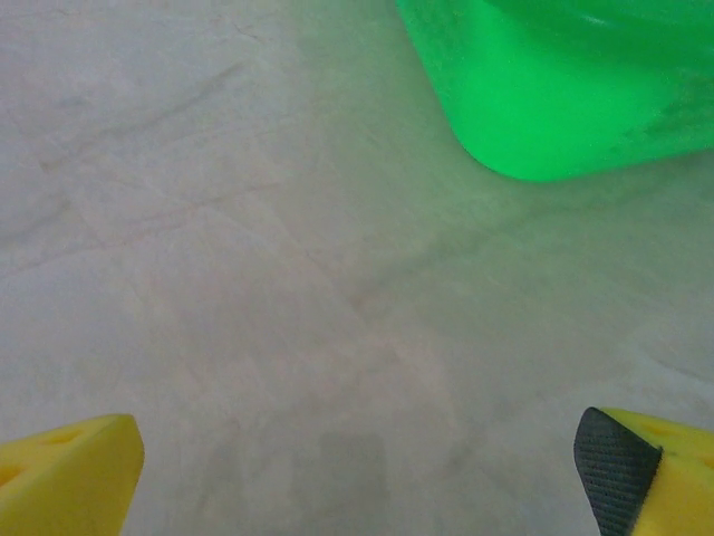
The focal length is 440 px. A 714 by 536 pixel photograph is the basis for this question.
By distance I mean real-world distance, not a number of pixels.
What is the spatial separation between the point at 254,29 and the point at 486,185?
136 mm

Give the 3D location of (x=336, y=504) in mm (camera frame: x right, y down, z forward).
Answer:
(-5, 70, 129)

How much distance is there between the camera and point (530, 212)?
0.566 feet

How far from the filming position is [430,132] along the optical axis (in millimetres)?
188

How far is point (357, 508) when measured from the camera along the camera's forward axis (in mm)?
129

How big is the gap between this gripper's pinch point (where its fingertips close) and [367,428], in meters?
0.05

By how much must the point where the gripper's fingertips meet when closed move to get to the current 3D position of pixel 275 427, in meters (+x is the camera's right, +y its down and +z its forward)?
(-0.026, 0.014, 0.045)

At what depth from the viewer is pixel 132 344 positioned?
14.7 cm

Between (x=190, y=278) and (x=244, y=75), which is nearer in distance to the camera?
(x=190, y=278)

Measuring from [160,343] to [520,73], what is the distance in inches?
5.55

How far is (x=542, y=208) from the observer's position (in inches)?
6.84

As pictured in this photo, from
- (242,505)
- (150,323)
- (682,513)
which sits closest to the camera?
(682,513)

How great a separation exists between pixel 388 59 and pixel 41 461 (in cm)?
19.9

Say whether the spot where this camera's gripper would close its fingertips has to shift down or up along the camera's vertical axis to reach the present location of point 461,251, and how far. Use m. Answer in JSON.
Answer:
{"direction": "up", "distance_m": 0.042}

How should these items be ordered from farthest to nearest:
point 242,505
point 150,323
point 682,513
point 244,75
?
1. point 244,75
2. point 150,323
3. point 242,505
4. point 682,513

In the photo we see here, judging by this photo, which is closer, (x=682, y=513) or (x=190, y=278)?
(x=682, y=513)

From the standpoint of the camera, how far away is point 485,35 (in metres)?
0.12

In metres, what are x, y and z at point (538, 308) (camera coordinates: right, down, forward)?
(0.067, 0.014, 0.156)

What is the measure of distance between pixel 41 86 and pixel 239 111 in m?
0.09

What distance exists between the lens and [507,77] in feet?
0.43

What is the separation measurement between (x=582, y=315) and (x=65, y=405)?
17.6cm

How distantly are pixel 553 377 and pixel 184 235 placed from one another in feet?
0.46

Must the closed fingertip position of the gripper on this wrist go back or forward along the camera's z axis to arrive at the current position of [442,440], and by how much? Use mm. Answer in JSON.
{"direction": "forward", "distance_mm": 44}

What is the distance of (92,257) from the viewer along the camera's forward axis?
159 mm

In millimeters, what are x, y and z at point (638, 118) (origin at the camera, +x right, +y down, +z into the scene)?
(87, -45, 131)

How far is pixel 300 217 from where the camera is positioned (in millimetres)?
169

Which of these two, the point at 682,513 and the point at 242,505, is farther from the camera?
the point at 242,505
